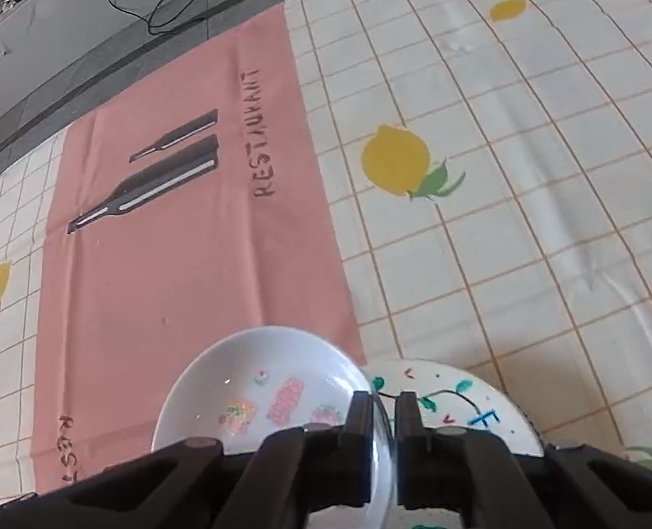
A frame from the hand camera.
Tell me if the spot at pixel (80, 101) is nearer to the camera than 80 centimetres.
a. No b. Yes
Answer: a. No
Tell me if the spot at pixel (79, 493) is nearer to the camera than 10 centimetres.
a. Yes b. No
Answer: a. Yes
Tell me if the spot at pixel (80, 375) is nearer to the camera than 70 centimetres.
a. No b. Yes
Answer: b. Yes
